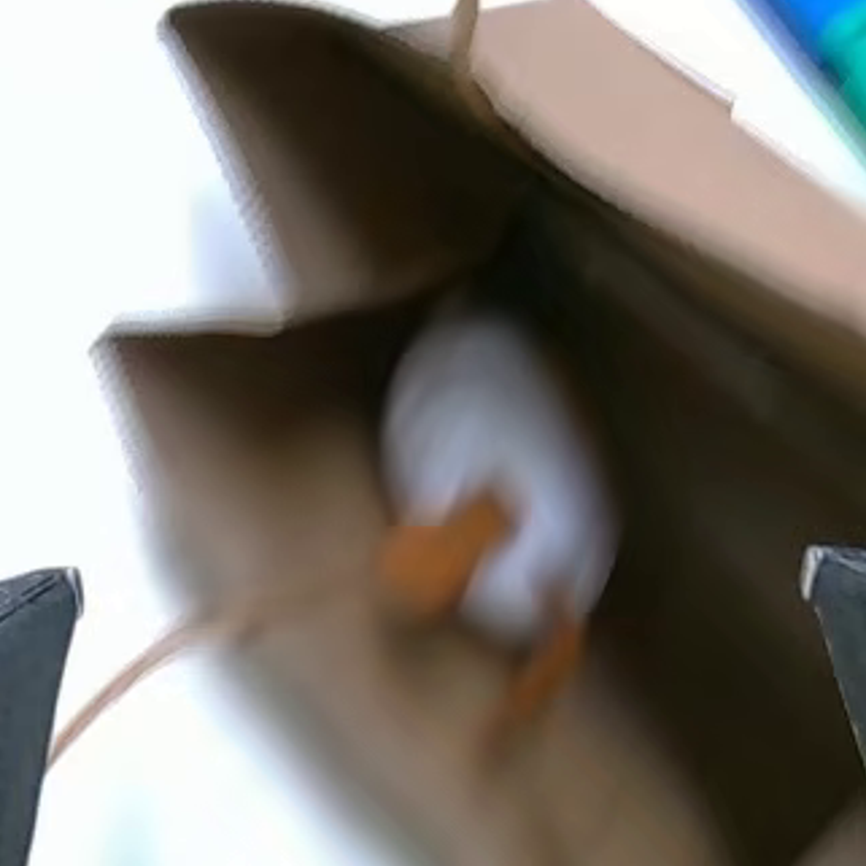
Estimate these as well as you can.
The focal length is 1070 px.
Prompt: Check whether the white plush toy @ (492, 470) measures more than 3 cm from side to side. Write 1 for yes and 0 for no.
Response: 1

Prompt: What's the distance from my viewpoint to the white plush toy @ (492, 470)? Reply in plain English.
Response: Maybe 24.0 cm.

